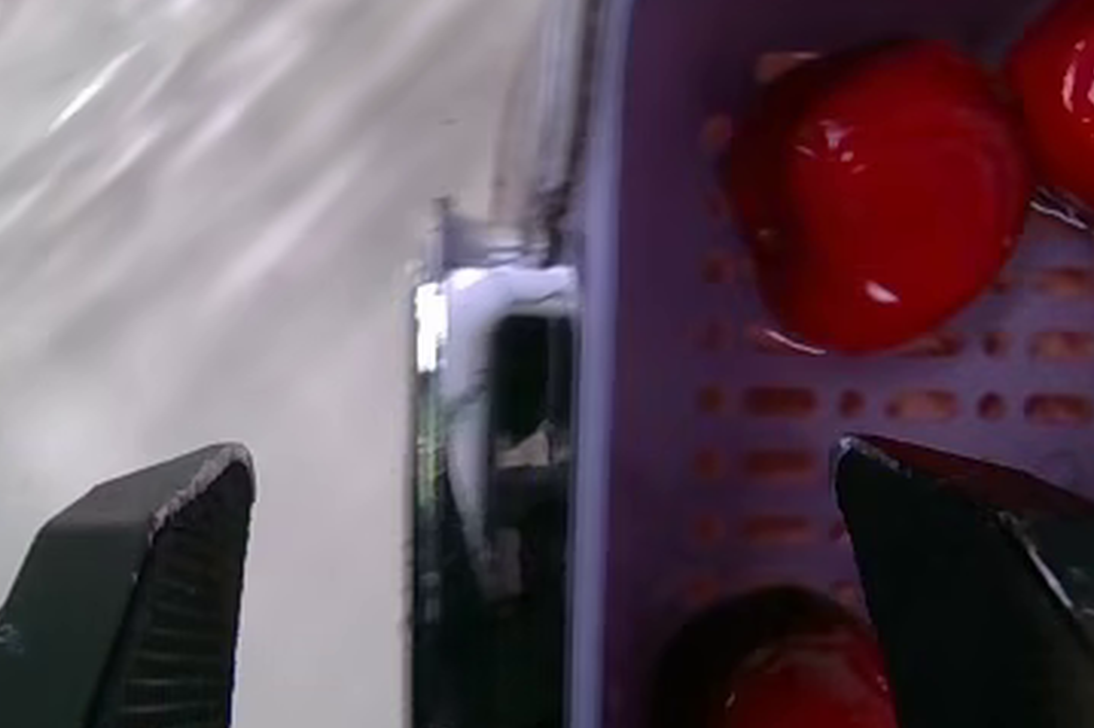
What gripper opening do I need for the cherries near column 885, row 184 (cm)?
2.9 centimetres
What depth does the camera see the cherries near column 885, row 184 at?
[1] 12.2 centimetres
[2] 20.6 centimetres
1
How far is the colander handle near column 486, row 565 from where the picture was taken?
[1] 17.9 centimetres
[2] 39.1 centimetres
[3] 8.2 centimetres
3
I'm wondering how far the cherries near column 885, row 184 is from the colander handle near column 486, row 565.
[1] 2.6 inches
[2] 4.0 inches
1
